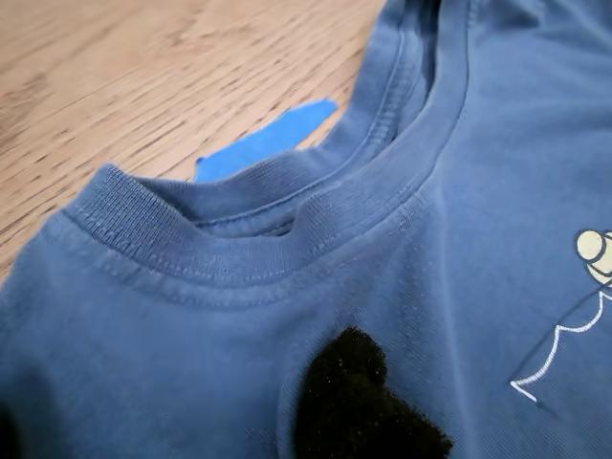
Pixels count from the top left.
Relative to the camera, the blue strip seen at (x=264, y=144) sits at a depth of 12 centimeters.
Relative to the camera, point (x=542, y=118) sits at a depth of 12 centimeters.
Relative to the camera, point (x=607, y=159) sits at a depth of 12 centimeters.
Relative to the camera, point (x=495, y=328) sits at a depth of 9 centimeters.
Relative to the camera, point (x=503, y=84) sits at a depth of 13 centimeters.
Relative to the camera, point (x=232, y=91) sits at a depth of 13 centimeters.
